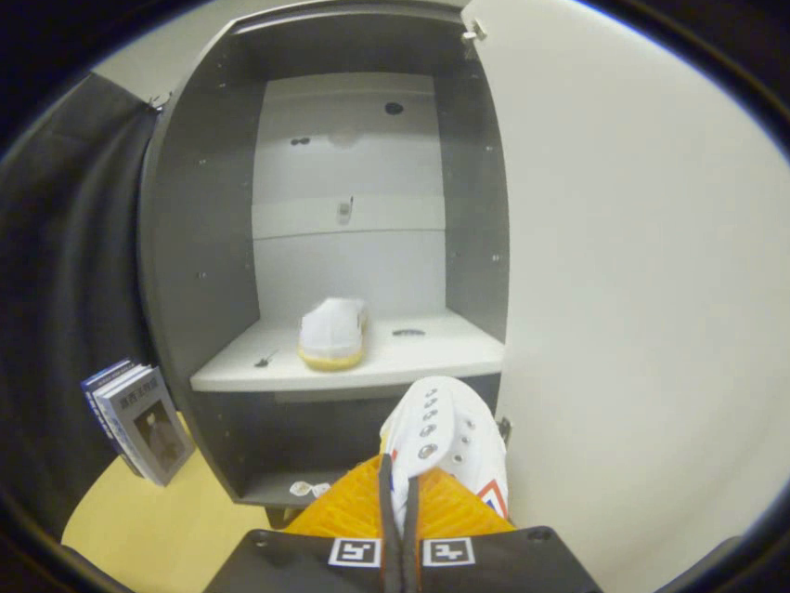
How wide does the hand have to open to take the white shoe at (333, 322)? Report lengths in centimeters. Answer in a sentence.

To grasp the white shoe at (333, 322), the gripper must open about 5.7cm.

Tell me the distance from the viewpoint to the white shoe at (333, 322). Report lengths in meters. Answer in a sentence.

Relative to the camera, the white shoe at (333, 322) sits at a depth of 0.258m.

